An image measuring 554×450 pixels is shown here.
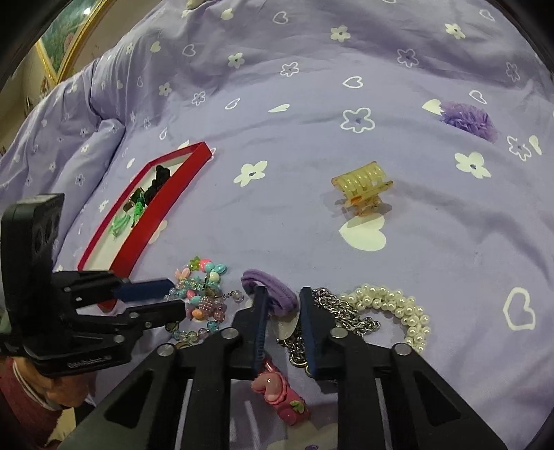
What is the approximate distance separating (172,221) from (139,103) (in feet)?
1.981

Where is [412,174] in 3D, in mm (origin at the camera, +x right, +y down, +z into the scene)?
(118, -56, 161)

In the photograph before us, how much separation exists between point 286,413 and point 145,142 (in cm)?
71.4

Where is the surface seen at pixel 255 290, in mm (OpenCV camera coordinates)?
(-15, 30, 118)

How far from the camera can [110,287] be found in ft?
0.461

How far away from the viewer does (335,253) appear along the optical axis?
0.492ft

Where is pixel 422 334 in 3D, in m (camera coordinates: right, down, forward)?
(0.077, 0.053, 0.089)

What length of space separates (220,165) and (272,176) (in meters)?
0.107

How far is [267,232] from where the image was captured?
0.181m

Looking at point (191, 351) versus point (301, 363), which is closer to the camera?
point (191, 351)

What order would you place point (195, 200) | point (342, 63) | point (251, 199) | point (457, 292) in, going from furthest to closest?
point (342, 63)
point (195, 200)
point (251, 199)
point (457, 292)

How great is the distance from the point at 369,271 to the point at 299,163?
0.457 feet

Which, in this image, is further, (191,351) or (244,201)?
(244,201)

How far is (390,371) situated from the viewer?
61 mm

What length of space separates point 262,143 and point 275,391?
275mm

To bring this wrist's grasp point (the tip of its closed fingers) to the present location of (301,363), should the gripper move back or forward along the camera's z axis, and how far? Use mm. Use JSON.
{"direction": "back", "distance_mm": 20}

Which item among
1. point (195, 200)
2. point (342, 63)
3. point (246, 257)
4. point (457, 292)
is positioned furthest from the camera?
point (342, 63)

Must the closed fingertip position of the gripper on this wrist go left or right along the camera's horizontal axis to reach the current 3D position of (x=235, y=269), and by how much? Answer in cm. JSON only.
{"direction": "left", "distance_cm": 3.8}

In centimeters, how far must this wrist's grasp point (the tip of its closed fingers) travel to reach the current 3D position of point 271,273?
3.1

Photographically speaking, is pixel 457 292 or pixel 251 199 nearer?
pixel 457 292

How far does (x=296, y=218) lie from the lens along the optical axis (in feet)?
0.589

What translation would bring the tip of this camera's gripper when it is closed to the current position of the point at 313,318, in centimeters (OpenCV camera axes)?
(1.4, 0.1, -3.6)

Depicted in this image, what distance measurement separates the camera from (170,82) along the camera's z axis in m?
0.424

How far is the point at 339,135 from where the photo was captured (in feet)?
0.731

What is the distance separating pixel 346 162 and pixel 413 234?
10.0 centimetres

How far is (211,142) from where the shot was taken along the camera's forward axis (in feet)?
1.142

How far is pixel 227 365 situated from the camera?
0.064m
